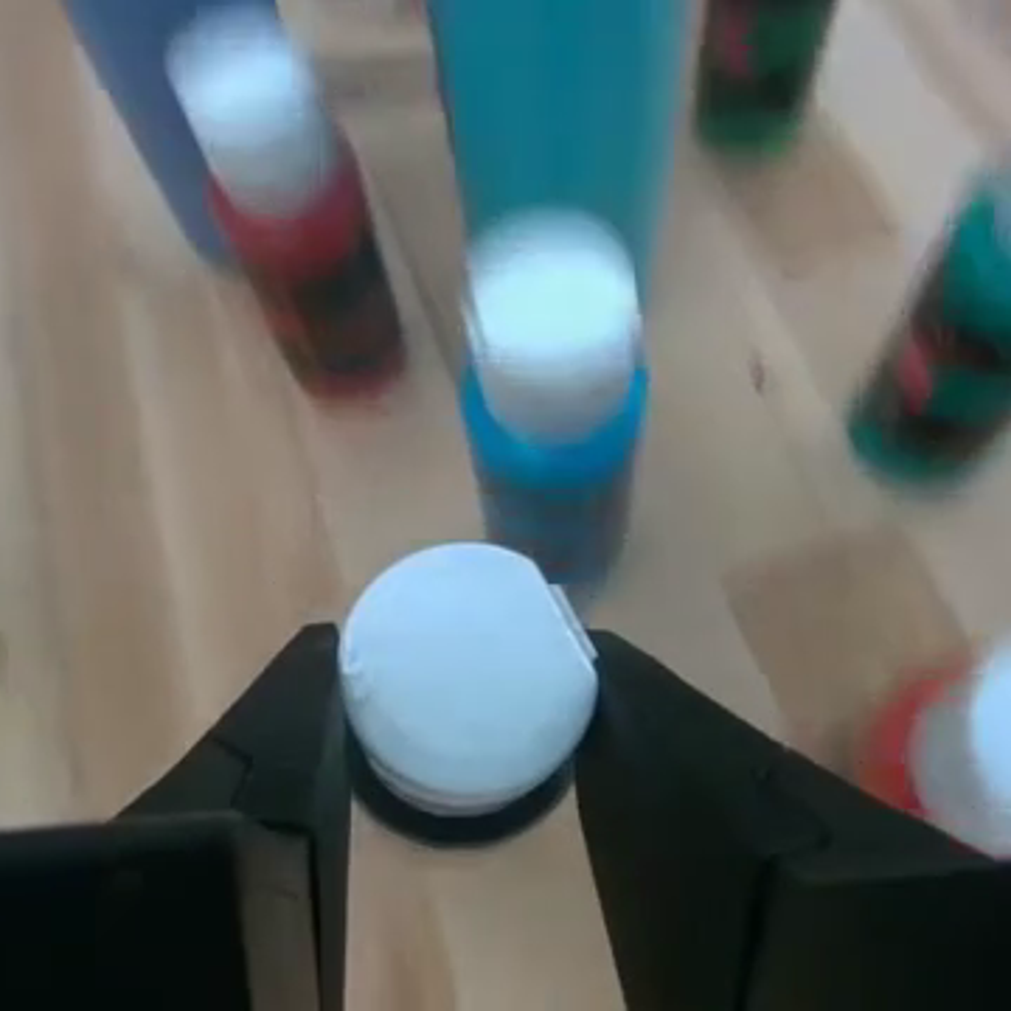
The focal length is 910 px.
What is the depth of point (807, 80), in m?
0.246
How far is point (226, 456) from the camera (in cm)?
25.5
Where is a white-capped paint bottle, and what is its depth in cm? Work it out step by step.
Position in the image: (467, 683)
Edges: (396, 561), (532, 788)
Size in pixels = sqrt((532 - 396)^2 + (788 - 561)^2) = 265 px
Real size ≈ 2.7 cm
Depth = focal length * real size / size in pixels = 910 * 2.7 / 265 = 9.3 cm
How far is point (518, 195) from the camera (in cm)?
20.3
